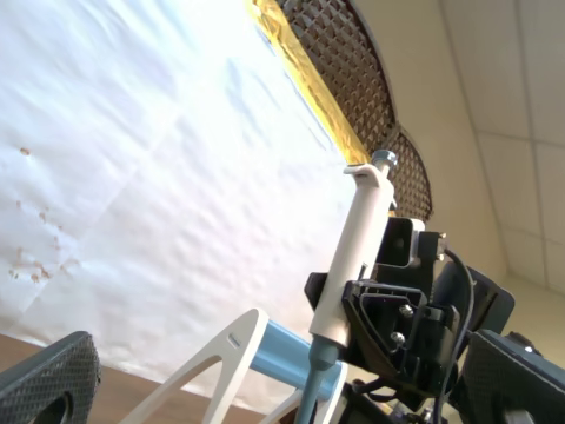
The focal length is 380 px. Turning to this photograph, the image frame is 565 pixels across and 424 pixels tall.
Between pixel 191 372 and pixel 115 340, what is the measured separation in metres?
0.27

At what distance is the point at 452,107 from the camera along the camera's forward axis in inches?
79.26

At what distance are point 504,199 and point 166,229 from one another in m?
2.74

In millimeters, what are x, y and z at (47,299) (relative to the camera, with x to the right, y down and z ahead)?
(-383, 143, 609)

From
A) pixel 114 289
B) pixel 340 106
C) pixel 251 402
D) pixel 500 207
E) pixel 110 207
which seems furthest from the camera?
pixel 500 207

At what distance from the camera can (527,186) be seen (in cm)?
254.6

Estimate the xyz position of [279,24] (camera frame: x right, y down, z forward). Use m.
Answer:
(-0.006, -0.367, 0.745)

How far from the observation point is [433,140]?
2001mm

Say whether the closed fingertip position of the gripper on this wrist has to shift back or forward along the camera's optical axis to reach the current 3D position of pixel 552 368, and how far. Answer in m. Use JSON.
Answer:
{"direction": "back", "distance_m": 0.024}

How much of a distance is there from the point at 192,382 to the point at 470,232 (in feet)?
7.79

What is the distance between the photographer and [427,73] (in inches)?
69.89

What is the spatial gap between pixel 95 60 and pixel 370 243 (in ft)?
1.64

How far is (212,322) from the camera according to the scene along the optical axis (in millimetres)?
865

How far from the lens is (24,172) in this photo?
0.54 m

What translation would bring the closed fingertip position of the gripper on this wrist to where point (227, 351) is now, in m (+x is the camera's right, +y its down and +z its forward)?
(-0.071, 0.151, 0.412)

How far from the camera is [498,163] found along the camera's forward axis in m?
2.50

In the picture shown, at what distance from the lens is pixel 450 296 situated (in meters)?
0.35

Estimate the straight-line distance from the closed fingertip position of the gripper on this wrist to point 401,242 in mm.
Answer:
255

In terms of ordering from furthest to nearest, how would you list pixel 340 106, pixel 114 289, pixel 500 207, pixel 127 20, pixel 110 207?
pixel 500 207
pixel 340 106
pixel 114 289
pixel 110 207
pixel 127 20

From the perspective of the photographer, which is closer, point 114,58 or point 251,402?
point 114,58

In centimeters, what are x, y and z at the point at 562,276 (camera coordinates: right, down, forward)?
(226.8, 52.0, 313.1)

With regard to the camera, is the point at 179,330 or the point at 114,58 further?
the point at 179,330

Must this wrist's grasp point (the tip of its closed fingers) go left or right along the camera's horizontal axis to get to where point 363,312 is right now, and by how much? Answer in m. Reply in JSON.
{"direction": "right", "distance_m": 0.056}

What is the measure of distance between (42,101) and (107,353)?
0.46 m

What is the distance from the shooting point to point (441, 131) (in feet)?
6.69

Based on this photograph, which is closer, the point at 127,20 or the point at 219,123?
the point at 127,20

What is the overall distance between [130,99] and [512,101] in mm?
2110
